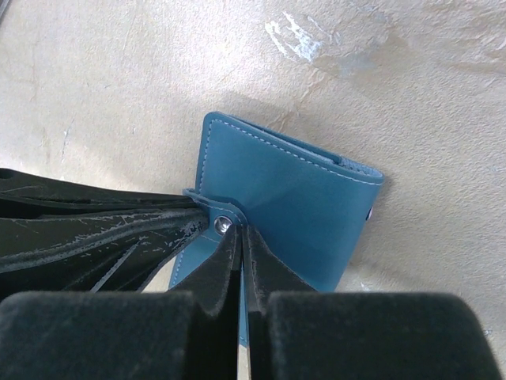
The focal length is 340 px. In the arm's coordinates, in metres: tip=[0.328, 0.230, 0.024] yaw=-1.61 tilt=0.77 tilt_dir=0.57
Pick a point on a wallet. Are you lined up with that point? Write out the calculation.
Wallet: pixel (277, 185)
Where the gripper would land if lowered straight down: (261, 217)
Offset right in the picture: about 0.015 m
Offset up in the picture: about 0.021 m
Picture right, in the arm's axes = (cos(yaw), sin(yaw)) = (cos(-1.61), sin(-1.61)) = (-0.039, -0.999)
Picture up, in the arm's axes = (-sin(yaw), cos(yaw)) = (0.999, -0.039)
Move = offset right * picture right + offset up * picture up = 0.015 * (-0.039, -0.999) + 0.021 * (0.999, -0.039) = (0.020, -0.016) m
New position = tip + move = (0.328, 0.230) + (0.020, -0.016) = (0.348, 0.214) m
Distance to move = sqrt(0.020^2 + (-0.016)^2) = 0.026 m
Lined up (within 0.02 m)? 0.026 >= 0.02, so no
